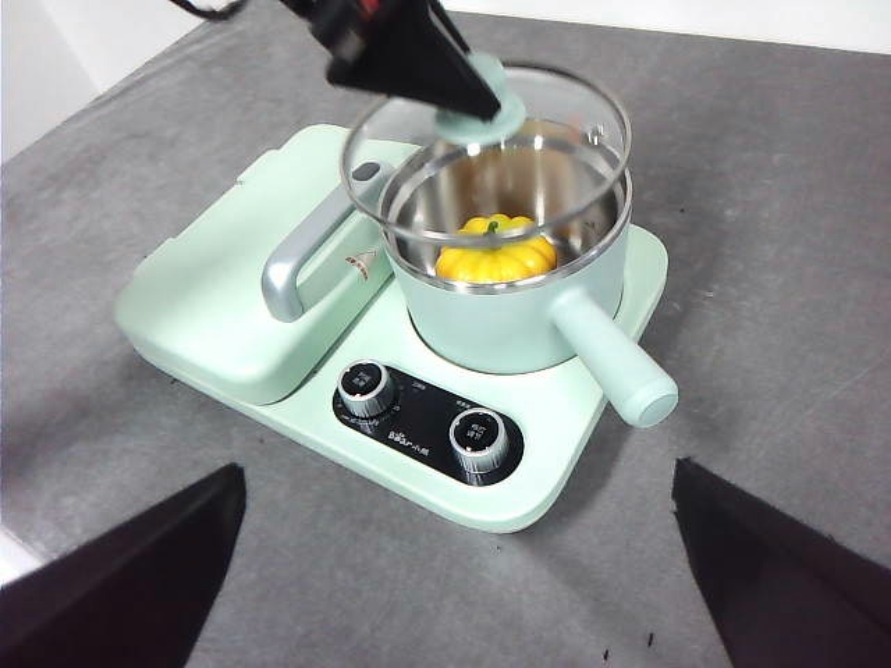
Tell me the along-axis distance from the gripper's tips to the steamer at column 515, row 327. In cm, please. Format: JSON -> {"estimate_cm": 23.8}
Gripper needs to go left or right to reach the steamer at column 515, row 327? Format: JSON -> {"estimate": "right"}
